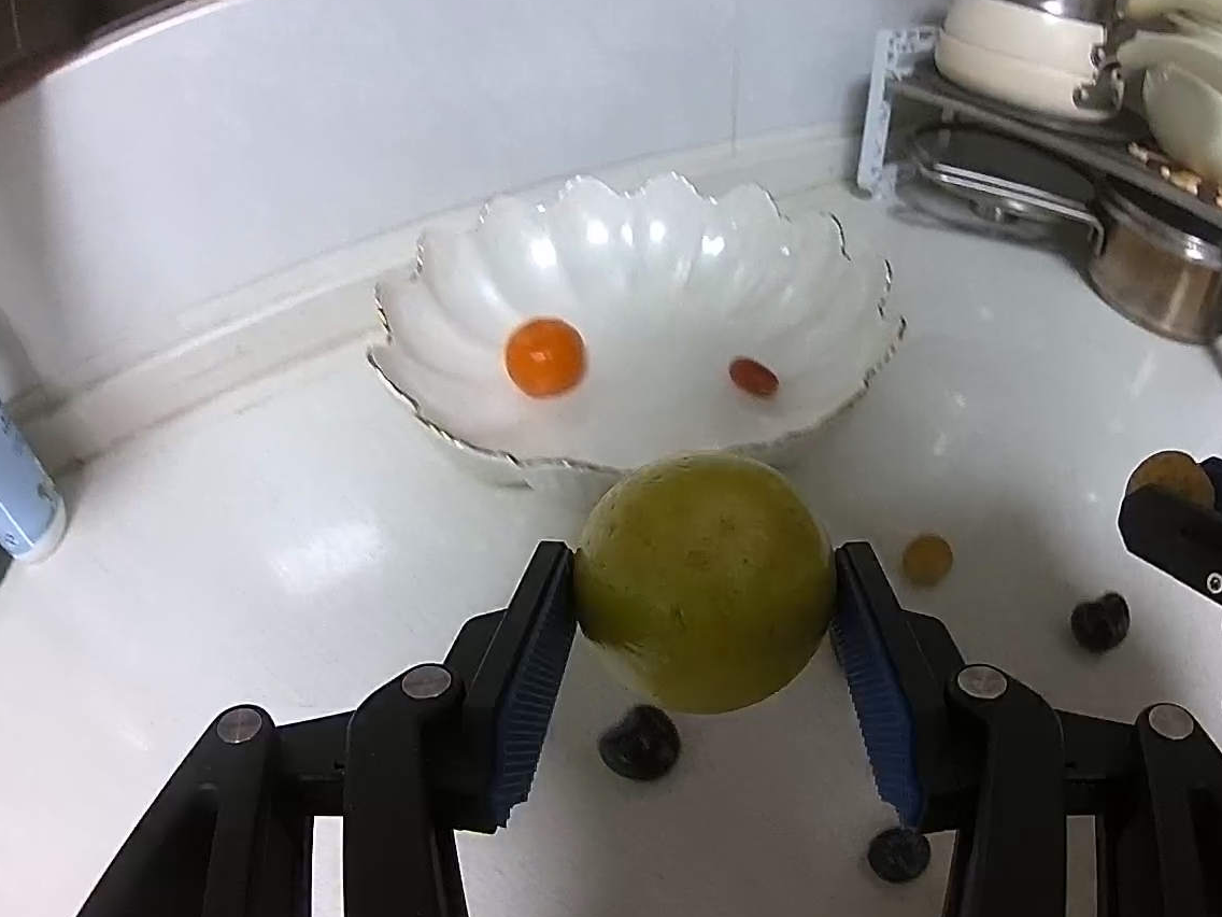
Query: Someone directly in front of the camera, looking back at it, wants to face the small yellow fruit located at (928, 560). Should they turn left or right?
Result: left
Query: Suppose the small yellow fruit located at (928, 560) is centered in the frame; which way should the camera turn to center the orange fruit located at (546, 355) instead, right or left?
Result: left
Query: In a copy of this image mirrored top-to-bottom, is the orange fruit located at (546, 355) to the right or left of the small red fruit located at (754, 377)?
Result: left
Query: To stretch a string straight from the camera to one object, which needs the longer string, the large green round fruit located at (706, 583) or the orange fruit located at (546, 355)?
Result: the orange fruit
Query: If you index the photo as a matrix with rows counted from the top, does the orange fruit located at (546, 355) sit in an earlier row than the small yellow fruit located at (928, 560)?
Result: yes
